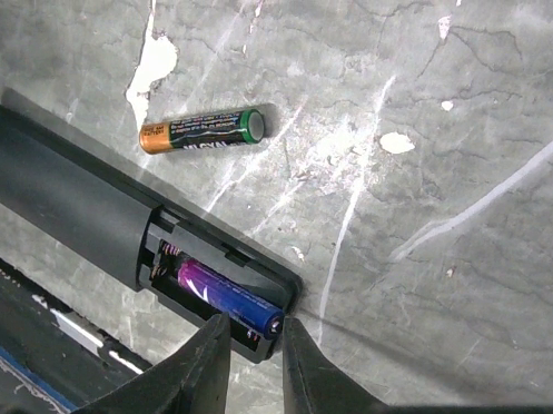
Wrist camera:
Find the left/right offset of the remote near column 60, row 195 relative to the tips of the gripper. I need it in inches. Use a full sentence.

Laterally, the remote near column 60, row 195 lies away from the gripper tips by 2.9 inches left.

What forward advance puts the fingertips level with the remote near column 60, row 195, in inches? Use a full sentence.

To be level with the remote near column 60, row 195, the gripper must still advance 2.1 inches.

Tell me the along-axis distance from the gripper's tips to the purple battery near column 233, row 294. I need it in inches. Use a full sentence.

The gripper's remaining advance to be level with the purple battery near column 233, row 294 is 0.5 inches.

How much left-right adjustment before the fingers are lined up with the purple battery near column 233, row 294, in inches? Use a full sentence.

Lining my fingers up with the purple battery near column 233, row 294 takes a sideways move of 0.3 inches left.

